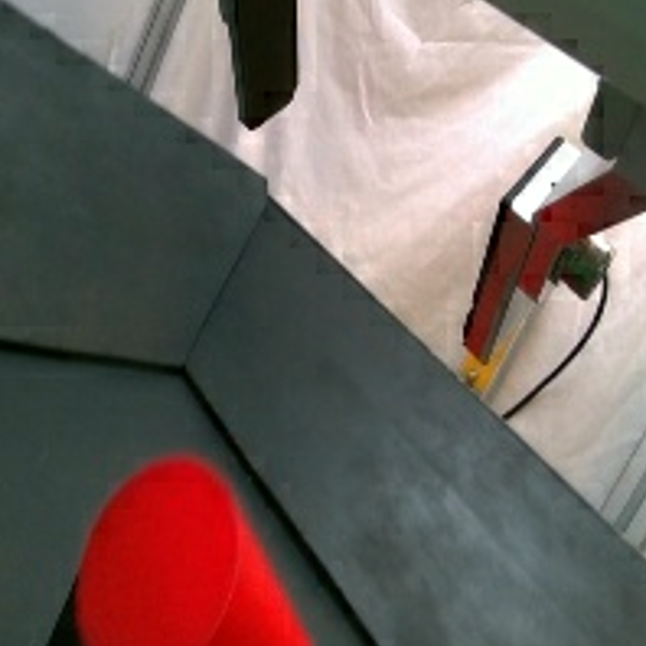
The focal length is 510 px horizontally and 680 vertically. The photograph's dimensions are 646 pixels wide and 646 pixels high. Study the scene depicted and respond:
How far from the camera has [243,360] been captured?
52.4 cm

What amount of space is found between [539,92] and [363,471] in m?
0.416

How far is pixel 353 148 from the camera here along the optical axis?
0.744 meters

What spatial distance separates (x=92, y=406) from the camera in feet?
1.319

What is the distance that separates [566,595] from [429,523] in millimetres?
112

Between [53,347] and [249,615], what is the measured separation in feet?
1.046

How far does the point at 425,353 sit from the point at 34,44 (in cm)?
41.2

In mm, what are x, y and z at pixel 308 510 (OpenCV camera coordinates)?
(-12, 119, 438)

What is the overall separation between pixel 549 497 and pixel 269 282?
327 mm

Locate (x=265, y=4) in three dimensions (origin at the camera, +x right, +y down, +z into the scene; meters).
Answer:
(-0.016, -0.066, 0.139)

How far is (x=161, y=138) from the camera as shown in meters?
0.520

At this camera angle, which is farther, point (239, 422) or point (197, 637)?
point (239, 422)

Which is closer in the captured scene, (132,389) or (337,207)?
(132,389)

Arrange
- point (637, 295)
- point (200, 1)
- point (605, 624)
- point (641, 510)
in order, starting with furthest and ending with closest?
point (200, 1) > point (637, 295) > point (641, 510) > point (605, 624)

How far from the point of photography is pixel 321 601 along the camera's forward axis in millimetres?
397

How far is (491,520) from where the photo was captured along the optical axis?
17.05 inches

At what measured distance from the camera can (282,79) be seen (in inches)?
6.11

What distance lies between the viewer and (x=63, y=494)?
0.321m

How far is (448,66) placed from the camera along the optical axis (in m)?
0.686

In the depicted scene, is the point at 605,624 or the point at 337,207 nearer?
the point at 605,624

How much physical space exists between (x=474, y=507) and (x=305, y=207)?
439 millimetres

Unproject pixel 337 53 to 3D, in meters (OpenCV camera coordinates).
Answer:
(0.023, -0.311, 0.777)

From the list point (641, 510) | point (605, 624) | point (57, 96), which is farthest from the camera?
point (641, 510)
